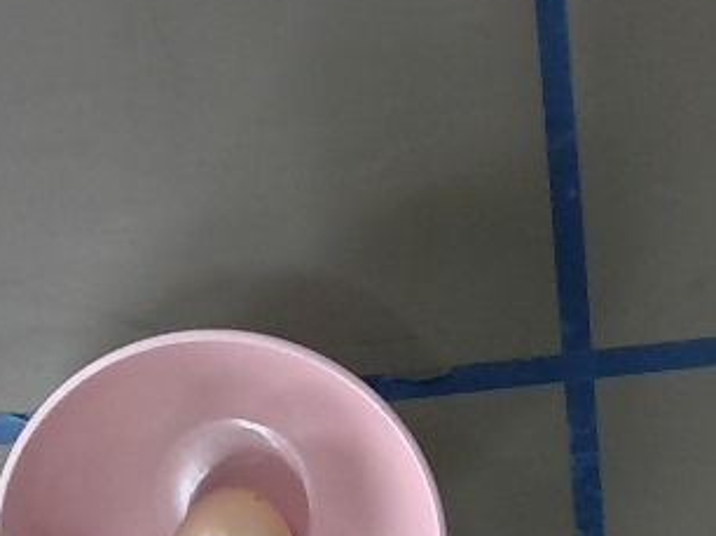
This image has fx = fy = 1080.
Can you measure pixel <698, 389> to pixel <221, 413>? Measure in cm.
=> The 3D distance between pixel <698, 389> and pixel <221, 413> comes to 15.9cm.
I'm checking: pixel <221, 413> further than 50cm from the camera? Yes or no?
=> no
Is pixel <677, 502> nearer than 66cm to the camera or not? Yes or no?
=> yes
